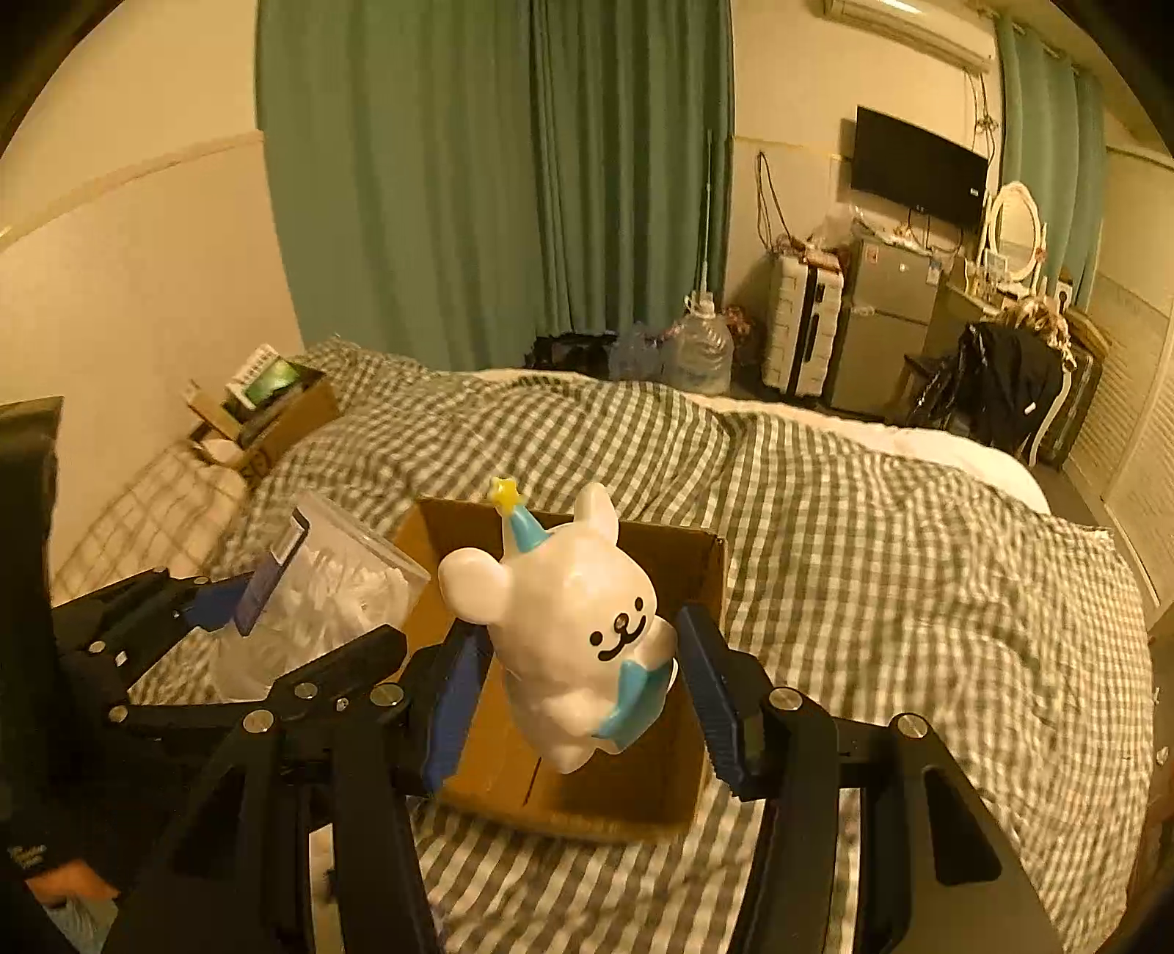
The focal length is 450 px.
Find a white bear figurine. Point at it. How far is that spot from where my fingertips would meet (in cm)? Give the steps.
Where the fingertips would meet: at (590, 617), depth ≈ 12.9 cm
White bear figurine: at (585, 647), depth ≈ 9.8 cm
Forward = object depth - fingertip depth = 9.8 - 12.9 = -3.1 cm
Right of the fingertips ≈ -0.1 cm
Down from the fingertips ≈ -0.2 cm
Straight-line distance = √(forward² + right² + down²) = √((-3.1)² + (-0.1)² + (-0.2)²) = 3.1 cm
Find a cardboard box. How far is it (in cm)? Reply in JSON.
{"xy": [637, 793], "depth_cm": 25.8}
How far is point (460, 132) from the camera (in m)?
1.18
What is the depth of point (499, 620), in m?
0.10
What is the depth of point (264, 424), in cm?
48.7
